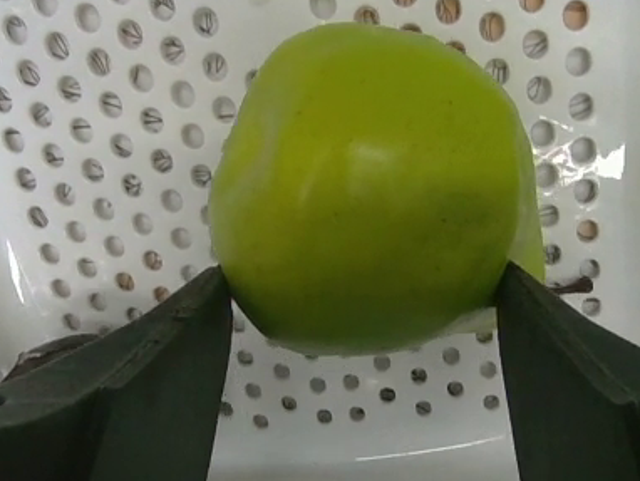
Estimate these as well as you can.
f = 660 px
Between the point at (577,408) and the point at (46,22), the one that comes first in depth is the point at (577,408).
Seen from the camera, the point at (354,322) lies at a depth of 133 millimeters.
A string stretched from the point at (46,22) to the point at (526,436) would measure 159 millimeters.
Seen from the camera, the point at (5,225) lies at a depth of 205 millimeters.
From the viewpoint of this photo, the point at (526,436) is 123 millimeters away.
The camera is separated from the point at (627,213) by 176 millimeters.
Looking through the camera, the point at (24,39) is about 187 millimeters away.
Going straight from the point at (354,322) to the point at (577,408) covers 51 millimeters.
